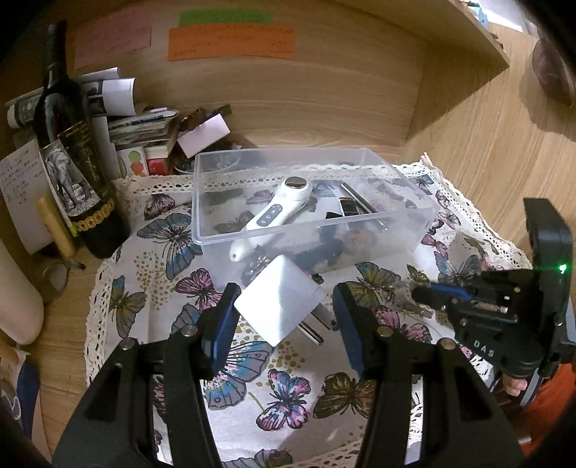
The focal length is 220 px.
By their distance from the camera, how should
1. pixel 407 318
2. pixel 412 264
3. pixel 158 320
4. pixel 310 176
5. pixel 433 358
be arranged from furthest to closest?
1. pixel 310 176
2. pixel 412 264
3. pixel 407 318
4. pixel 158 320
5. pixel 433 358

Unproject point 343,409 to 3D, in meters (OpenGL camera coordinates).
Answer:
(0.042, -0.135, -0.125)

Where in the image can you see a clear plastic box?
(406, 230)

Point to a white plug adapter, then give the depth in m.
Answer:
[281,302], 0.093 m

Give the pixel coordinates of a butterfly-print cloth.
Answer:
(288, 396)

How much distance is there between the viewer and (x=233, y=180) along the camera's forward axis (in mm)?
304

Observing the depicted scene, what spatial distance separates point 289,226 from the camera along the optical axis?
0.162 m

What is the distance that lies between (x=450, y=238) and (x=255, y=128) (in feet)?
1.249

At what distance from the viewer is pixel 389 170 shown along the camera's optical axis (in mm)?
279

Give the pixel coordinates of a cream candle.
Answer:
(54,226)

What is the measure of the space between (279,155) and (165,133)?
0.510 feet

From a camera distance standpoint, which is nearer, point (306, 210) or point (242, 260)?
point (242, 260)

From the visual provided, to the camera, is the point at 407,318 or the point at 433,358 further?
the point at 407,318

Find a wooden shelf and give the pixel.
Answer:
(478, 32)

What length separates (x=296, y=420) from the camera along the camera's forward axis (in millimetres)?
119

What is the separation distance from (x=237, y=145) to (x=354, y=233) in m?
0.232

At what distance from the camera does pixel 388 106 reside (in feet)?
1.297

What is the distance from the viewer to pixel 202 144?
0.276 m

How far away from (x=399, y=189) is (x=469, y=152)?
0.774ft

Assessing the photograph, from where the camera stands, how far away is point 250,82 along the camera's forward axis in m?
0.300

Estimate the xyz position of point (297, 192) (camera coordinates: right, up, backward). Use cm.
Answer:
(1.1, 4.9, -26.7)

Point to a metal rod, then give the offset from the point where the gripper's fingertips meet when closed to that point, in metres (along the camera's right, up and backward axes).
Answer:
(360, 198), offset (0.106, 0.085, -0.183)

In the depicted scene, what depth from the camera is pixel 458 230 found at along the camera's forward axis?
31.7 centimetres
